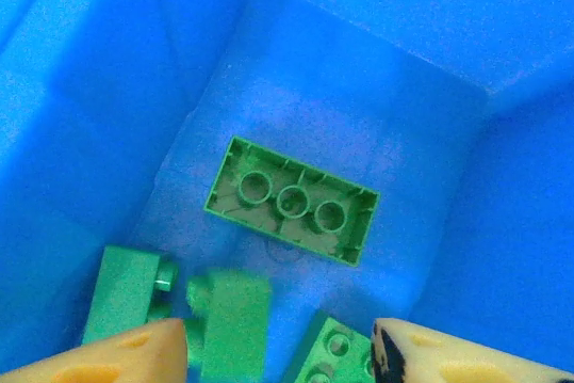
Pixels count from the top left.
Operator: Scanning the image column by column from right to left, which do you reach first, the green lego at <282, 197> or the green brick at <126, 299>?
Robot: The green lego.
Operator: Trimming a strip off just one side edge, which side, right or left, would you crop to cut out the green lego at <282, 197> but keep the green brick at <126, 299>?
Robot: Right.
